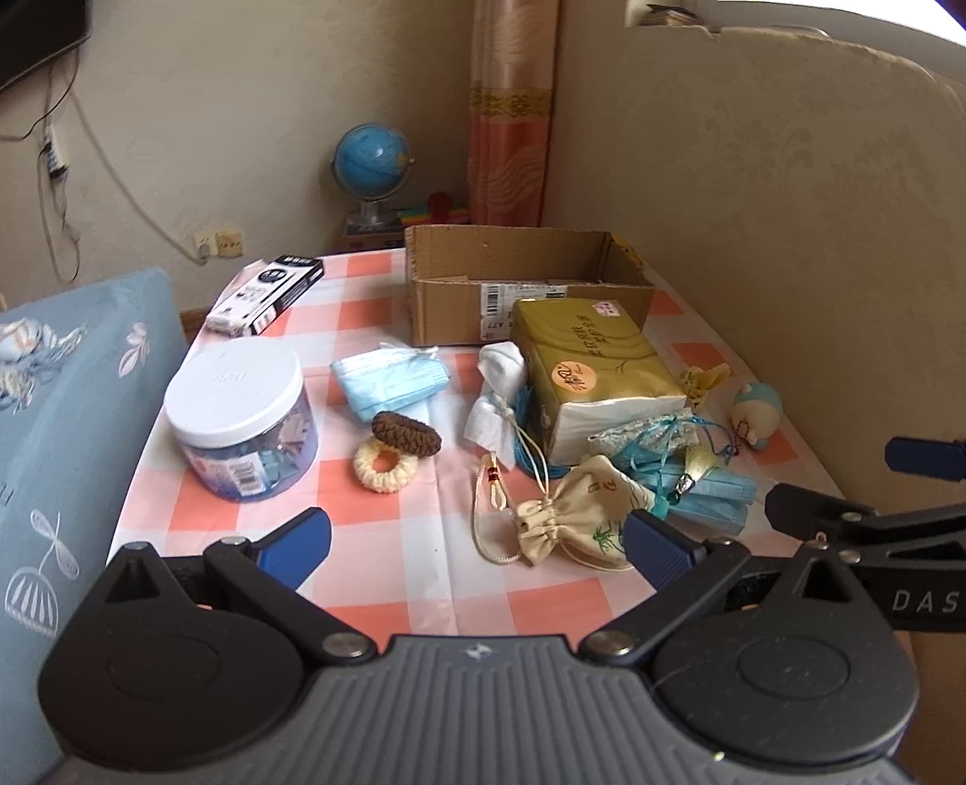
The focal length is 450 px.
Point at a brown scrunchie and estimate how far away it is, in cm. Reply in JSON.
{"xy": [414, 437], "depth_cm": 28.5}
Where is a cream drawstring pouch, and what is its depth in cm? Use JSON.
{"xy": [588, 505], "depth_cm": 24.8}
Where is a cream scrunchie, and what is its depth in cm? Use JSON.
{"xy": [390, 480], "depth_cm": 27.9}
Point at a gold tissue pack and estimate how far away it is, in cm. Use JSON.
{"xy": [598, 374], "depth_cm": 29.0}
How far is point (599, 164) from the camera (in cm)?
68.4
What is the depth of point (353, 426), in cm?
32.9
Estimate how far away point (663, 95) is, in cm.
46.5
